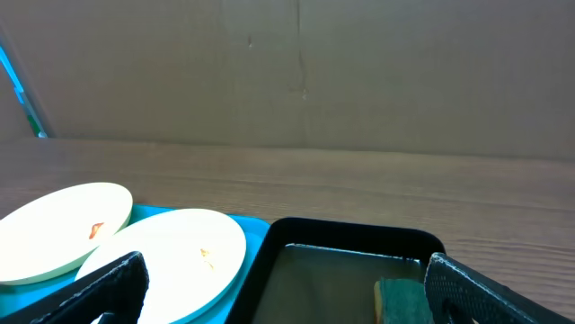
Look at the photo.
Quick question: up or down in the image to get the gripper away from the tray at (19, 296)? up
in the photo, does the tray at (19, 296) have to go down or up to get to the white plate at (181, 234)? up
Would a leftward move of the gripper carry it away from the tray at (19, 296)? nope
Is the white plate at (181, 234) positioned on the right of my jaws? nope
